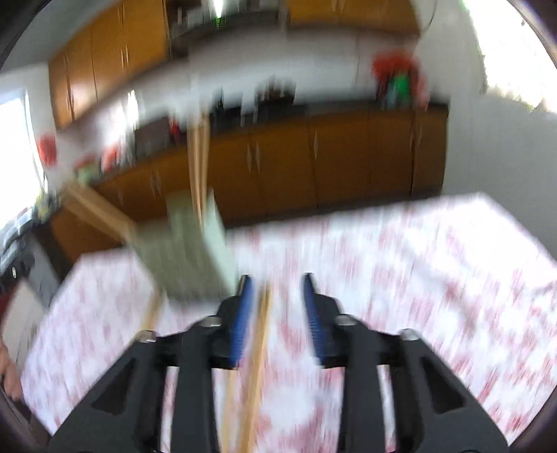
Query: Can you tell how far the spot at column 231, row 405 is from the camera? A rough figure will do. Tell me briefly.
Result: I'd estimate 17 cm.
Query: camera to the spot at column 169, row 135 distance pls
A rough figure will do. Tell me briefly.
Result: I'd estimate 168 cm.
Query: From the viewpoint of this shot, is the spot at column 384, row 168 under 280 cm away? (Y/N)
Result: Y.
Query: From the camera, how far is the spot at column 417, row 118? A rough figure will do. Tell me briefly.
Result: Somewhere near 117 cm.
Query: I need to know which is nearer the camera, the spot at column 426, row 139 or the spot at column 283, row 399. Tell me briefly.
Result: The spot at column 283, row 399 is nearer the lens.
